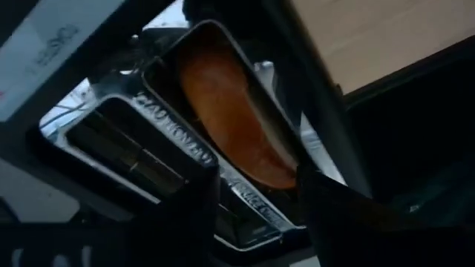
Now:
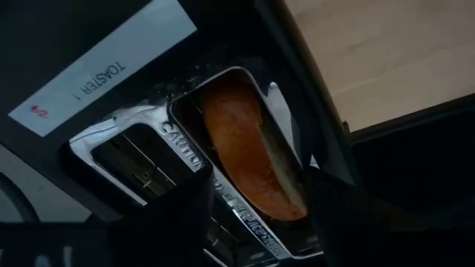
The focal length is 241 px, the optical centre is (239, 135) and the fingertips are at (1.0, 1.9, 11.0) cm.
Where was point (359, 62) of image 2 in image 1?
[347, 16]
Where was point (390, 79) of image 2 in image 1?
[381, 32]
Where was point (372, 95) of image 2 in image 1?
[364, 51]
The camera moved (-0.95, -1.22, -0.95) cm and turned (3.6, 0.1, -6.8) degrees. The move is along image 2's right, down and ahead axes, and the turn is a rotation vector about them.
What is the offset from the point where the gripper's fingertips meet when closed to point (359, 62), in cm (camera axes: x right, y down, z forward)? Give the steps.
In image 1: (347, 16)
Lens distortion: small
With the camera's turn undone = (347, 16) rotated by (-3.6, -0.1, 6.8) degrees = (356, 47)
Shift in y = 47 - 62 = -15 px
Pixels from centre = 47 - 135 = -88 px
Depth = (focal length * move down - pixels from centre * move ahead) / shift = (241 * (-1.22) - (-88) * (-0.95)) / (-15) = (-294.02 - 83.6) / (-15) = -377.62 / (-15) = 25.2 cm
Right of the camera: about 12.7 cm
Down from the camera: about -7.7 cm
From the fingertips = (right, down, depth) - fingertips = (12.7, -7.7, 25.2) - (1.0, 1.9, 11.0) = (11.7, -9.6, 14.2) cm
Would the fingertips close on that exact spot? no
